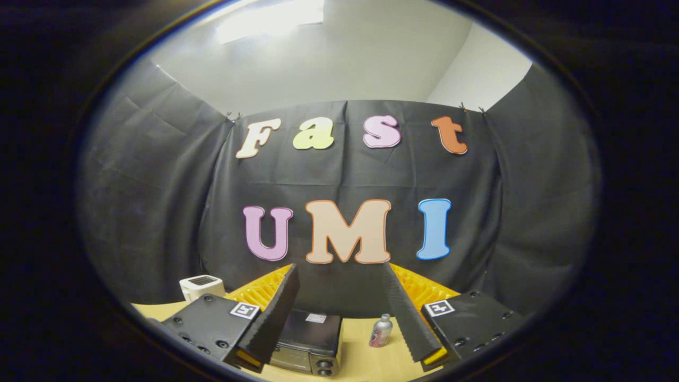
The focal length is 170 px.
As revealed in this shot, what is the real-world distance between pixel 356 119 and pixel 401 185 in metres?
0.491

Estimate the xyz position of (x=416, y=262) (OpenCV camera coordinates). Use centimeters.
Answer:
(31.6, 32.0, 65.9)

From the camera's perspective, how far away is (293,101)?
2.072 metres

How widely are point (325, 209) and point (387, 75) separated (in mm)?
2010

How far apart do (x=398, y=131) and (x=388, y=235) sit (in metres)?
0.603

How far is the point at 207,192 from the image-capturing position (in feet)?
2.843

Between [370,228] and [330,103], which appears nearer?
[370,228]

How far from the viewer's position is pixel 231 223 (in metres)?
0.812

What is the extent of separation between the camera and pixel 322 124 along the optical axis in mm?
894

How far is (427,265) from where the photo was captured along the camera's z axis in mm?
650

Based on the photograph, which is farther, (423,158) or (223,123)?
(223,123)

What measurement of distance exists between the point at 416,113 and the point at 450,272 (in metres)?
0.986

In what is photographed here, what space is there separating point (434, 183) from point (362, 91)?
6.268 feet

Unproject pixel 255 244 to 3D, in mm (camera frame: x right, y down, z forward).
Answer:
(-444, 270, 765)

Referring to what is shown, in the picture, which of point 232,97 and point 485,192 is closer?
point 485,192

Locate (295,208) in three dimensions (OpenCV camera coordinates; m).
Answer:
(-0.224, 0.057, 0.779)

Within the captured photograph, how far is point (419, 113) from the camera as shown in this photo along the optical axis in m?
0.831

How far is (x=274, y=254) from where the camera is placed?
740 millimetres

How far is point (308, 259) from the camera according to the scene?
713 mm

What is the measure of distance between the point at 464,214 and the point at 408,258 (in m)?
0.359

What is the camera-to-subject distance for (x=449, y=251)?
64.9 centimetres

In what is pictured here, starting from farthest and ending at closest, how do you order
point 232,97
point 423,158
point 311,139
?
1. point 232,97
2. point 311,139
3. point 423,158

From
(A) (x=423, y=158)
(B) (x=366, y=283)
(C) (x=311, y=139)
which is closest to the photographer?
(B) (x=366, y=283)
